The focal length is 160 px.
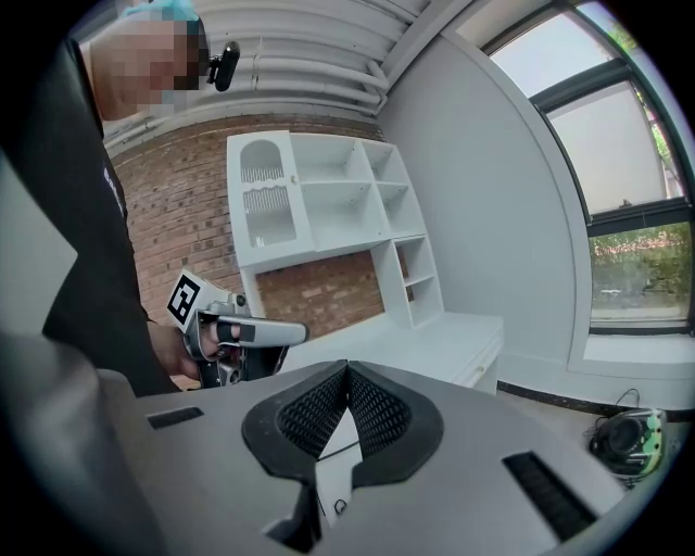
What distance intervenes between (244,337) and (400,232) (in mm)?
825

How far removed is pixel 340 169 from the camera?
37.13 inches

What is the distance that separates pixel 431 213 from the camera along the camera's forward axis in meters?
1.13

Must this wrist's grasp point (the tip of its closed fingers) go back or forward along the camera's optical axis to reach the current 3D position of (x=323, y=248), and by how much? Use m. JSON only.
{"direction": "forward", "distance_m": 0.554}

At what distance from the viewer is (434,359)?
1.730 feet

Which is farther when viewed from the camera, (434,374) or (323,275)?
(323,275)

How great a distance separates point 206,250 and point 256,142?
58.7 centimetres

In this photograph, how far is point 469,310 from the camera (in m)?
1.03

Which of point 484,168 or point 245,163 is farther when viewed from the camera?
point 484,168

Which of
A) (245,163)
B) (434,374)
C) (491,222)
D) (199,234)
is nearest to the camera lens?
(434,374)

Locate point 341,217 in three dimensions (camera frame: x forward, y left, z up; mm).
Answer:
(927, 54, 353)

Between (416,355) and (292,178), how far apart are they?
0.87 metres

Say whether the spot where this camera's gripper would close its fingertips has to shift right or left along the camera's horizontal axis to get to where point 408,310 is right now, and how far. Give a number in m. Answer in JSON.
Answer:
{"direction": "right", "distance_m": 0.304}

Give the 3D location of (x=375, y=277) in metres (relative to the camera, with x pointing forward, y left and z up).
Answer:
(1.092, -0.164, 0.004)

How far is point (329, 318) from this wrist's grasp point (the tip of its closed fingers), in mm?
870

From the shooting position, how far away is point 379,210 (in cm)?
79.5

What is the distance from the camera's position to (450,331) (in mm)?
685

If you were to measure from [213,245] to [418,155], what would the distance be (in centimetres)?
151.2

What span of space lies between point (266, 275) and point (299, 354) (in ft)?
1.48

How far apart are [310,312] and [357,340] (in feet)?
1.01

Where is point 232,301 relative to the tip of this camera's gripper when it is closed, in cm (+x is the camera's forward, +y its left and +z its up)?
(9.7, 16.0, 2.0)

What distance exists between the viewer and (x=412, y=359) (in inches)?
22.34

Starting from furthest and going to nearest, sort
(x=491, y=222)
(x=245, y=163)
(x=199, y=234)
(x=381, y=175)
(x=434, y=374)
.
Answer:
(x=381, y=175)
(x=491, y=222)
(x=199, y=234)
(x=245, y=163)
(x=434, y=374)

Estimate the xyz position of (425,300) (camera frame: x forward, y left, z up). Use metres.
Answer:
(1.006, -0.481, -0.144)

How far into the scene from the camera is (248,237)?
52.3 cm

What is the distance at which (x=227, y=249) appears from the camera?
0.74 m

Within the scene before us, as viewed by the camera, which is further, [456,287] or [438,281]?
[456,287]
